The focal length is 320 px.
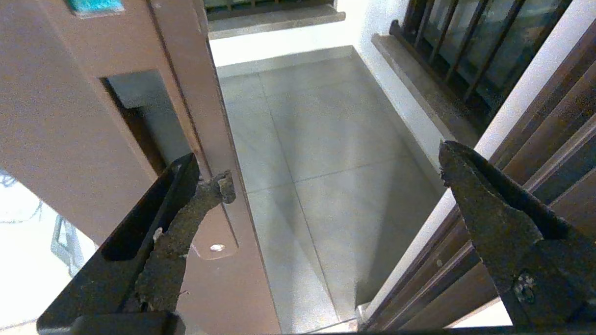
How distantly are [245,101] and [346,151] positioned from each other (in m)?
0.483

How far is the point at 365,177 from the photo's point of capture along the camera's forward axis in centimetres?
114.8

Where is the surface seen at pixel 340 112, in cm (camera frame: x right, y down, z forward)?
(17.7, -22.7, 131.1)

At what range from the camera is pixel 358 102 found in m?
1.337

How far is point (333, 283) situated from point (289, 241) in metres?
0.187

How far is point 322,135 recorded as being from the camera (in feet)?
4.101

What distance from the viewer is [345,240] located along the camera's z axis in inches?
40.44

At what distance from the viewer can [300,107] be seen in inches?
52.20

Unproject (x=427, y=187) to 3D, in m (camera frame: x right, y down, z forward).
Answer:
(0.458, 0.071, 1.120)

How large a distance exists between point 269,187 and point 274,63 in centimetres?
65.2

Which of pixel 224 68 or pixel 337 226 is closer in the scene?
pixel 337 226

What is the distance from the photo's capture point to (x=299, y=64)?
1.467m

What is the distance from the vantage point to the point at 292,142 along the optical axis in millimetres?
1230

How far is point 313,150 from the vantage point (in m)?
1.210

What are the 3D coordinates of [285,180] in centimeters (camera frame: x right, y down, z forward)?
(-4.3, 4.6, 114.5)

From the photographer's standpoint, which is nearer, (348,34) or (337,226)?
(337,226)

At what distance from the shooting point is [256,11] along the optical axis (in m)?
1.332

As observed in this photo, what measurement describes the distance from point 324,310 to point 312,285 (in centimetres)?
7.9

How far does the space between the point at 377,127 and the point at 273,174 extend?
460 millimetres

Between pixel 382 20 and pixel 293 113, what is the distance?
0.495m
